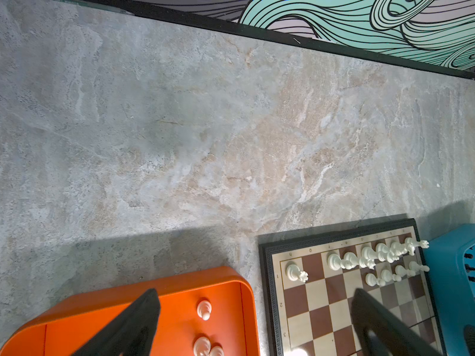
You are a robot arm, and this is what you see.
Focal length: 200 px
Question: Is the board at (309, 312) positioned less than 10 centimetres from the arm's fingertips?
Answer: No

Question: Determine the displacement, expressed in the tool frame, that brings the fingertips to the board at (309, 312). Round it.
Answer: 7 centimetres right, 16 centimetres down, 10 centimetres forward

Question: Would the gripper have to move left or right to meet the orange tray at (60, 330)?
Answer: Left

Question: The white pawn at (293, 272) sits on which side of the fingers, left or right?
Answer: Right

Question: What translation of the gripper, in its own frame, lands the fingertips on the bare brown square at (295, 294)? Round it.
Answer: 5 centimetres right, 14 centimetres down, 10 centimetres forward

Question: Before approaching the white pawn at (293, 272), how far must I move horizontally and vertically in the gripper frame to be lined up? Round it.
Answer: 5 centimetres right, 11 centimetres down

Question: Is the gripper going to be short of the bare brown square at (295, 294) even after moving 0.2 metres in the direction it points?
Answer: No

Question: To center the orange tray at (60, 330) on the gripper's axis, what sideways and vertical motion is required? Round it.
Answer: 18 centimetres left, 11 centimetres down

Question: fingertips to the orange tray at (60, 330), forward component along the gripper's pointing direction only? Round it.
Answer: 5 centimetres

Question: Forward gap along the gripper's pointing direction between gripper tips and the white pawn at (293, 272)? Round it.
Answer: 11 centimetres

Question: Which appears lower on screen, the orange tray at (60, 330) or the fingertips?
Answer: The orange tray at (60, 330)

